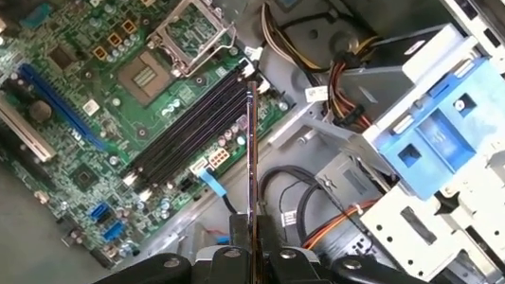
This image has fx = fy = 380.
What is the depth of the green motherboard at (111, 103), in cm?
36.8
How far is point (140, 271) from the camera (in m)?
0.105
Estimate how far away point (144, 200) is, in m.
0.352
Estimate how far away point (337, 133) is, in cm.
25.3
